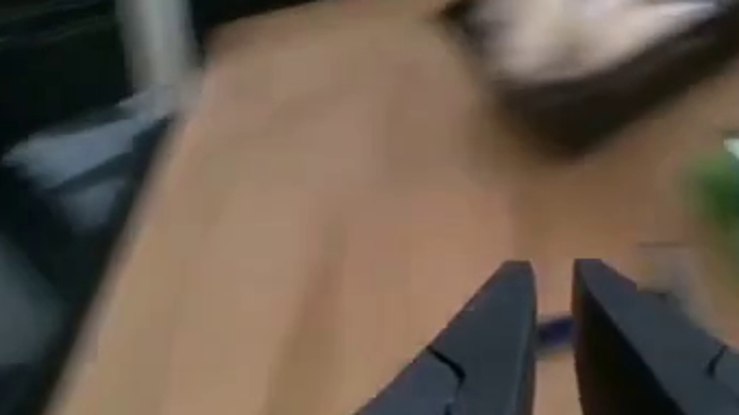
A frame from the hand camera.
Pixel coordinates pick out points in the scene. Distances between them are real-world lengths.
Input: Please determine how far apart the spot at pixel <646, 116> and the spot at pixel <720, 44> are.
Output: It's about 2.2 inches.
Input: is the camera less than 30 inches away from the spot at pixel <646, 116>
Output: Yes.
Input: depth from camera for the spot at pixel <222, 355>
Output: It's roughly 13.3 inches from the lens.
Input: What's the distance from my viewpoint to the spot at pixel <611, 309>?
Output: I'd say 3.2 inches.
Input: Tell me how far it is between the spot at pixel <409, 405> and the spot at pixel <79, 400>.
Output: About 12.7 inches apart.
